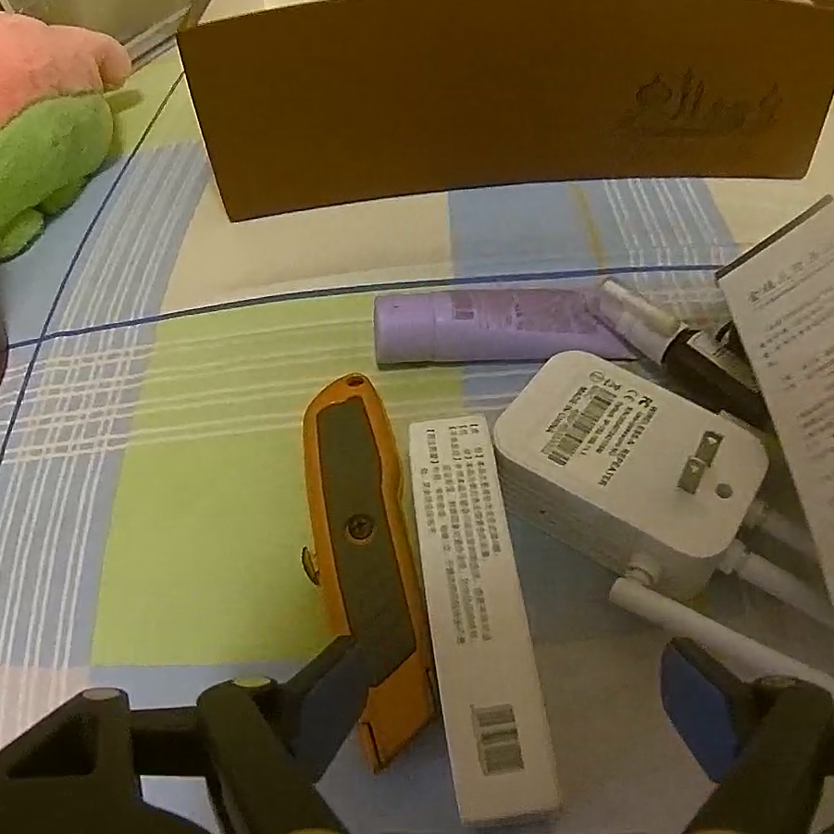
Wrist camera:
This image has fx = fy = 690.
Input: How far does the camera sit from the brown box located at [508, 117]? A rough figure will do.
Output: The picture puts the brown box located at [508, 117] at a depth of 31 centimetres.
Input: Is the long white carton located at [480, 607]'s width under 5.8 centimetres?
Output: Yes
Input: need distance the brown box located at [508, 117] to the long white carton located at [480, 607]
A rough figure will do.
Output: The brown box located at [508, 117] and the long white carton located at [480, 607] sit about 25 centimetres from each other.
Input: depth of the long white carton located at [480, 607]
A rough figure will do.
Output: From the lens, the long white carton located at [480, 607] is about 19 centimetres away.
